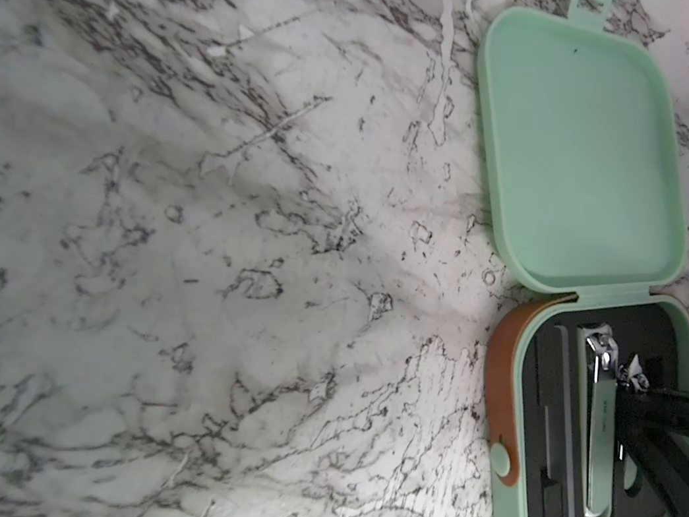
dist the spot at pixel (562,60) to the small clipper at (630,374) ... 5.1 inches
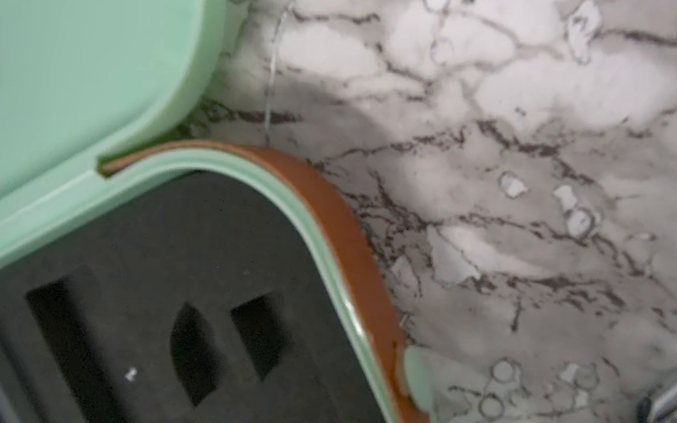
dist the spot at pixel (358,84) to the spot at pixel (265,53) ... 0.8 inches
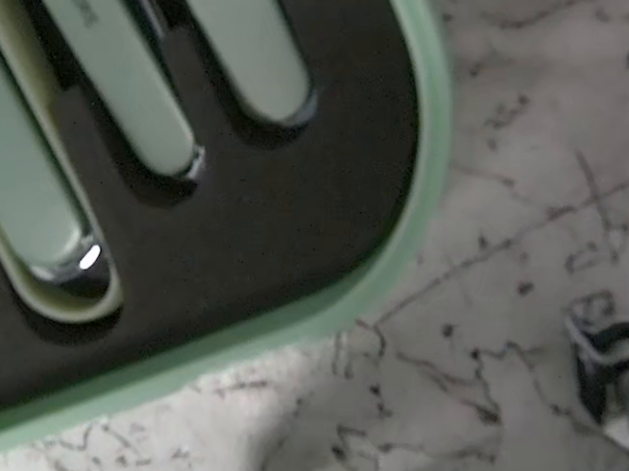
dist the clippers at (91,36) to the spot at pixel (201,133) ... 0.7 inches
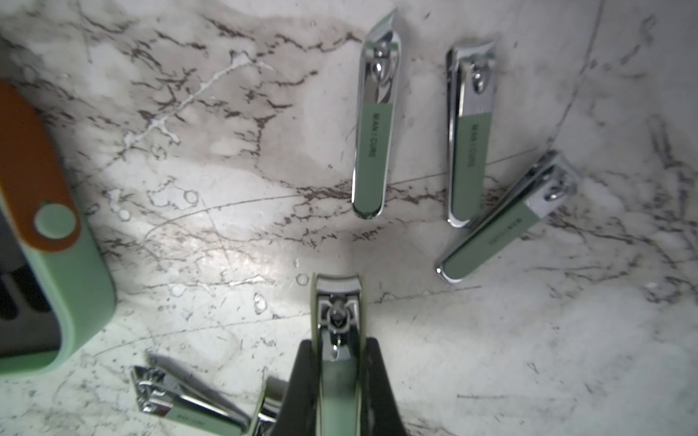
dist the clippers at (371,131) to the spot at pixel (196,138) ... 2.5 inches
